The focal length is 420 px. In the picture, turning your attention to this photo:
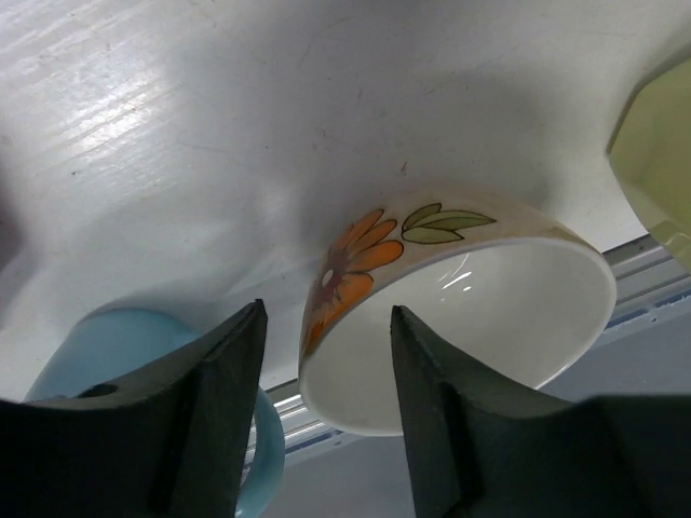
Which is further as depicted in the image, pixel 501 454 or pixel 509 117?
pixel 509 117

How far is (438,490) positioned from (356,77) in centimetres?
12.1

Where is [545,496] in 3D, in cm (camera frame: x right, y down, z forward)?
(2.1, 2.4, 4.3)

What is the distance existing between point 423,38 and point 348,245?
0.07 m

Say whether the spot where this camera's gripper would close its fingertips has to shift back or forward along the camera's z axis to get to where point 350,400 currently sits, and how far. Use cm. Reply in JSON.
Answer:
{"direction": "forward", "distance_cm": 2.9}

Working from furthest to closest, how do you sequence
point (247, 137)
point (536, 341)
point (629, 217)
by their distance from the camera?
1. point (629, 217)
2. point (536, 341)
3. point (247, 137)

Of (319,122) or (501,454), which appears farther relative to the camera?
(319,122)

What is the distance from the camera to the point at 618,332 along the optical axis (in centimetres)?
29.7

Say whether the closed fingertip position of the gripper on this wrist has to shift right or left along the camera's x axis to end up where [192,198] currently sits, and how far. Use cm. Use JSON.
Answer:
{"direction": "left", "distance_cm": 5.1}

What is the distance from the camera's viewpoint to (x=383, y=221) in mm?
137

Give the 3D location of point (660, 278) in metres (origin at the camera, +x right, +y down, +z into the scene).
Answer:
(0.198, 0.011, 0.262)

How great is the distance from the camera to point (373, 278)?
118 millimetres

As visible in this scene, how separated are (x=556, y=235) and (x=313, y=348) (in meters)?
0.08

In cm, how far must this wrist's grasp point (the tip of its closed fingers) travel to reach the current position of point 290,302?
6.3

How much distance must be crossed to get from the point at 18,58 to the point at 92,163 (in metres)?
0.03

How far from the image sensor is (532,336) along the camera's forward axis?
0.614 ft

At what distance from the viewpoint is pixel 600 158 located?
0.606 ft

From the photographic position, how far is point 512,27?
137 mm

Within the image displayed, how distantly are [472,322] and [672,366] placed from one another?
10.45 inches

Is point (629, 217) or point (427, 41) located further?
point (629, 217)

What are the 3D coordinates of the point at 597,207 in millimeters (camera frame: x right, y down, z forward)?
(125, -27, 207)

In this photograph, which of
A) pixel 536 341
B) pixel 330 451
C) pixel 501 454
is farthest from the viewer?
pixel 330 451

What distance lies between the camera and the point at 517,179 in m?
0.18

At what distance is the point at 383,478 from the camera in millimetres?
408

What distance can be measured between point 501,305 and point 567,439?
17.0 cm

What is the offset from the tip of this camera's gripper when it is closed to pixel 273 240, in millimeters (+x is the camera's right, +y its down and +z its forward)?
(-24, -27, 30)

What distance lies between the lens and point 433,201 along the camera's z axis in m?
0.13
